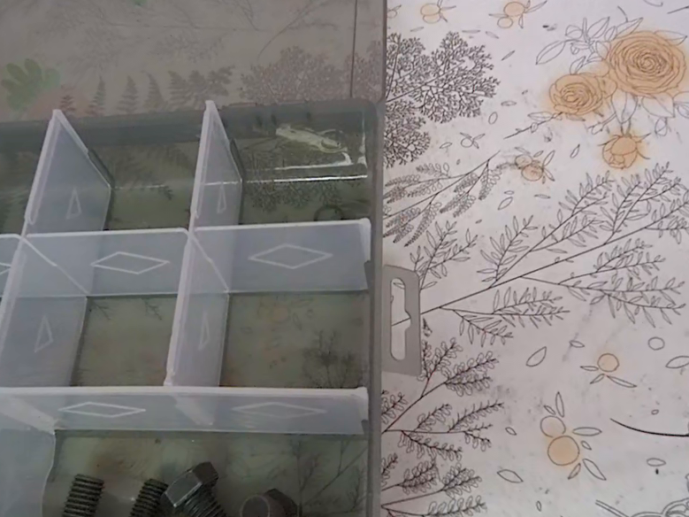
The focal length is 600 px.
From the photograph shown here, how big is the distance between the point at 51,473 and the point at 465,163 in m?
0.242

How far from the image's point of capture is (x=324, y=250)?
25.4 cm

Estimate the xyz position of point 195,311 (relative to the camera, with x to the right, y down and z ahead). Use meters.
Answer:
(-0.060, 0.021, 0.240)

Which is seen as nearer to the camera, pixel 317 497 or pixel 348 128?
pixel 317 497

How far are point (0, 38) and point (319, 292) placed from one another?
0.919 feet

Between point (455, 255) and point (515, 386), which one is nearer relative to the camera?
point (515, 386)

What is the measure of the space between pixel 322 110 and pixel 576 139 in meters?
0.132

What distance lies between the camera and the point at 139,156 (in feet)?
1.012

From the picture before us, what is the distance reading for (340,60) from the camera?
35.6cm

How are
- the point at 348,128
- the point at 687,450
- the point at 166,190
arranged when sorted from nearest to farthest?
1. the point at 687,450
2. the point at 348,128
3. the point at 166,190

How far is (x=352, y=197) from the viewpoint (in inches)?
12.22

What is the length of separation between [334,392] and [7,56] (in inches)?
12.80

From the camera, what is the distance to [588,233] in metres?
0.288

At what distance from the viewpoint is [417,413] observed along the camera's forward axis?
0.837 feet

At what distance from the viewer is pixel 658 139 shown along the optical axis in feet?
1.011

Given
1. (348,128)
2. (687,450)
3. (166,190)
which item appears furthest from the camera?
(166,190)

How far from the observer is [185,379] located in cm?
22.5

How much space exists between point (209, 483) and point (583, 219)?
0.205m

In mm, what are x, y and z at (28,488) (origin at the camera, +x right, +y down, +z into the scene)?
(-130, 89, 236)

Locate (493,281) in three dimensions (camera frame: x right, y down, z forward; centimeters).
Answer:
(7.0, 1.2, 28.1)

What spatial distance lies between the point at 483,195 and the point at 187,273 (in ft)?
0.500

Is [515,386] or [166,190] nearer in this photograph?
[515,386]

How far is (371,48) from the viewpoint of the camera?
1.057 feet
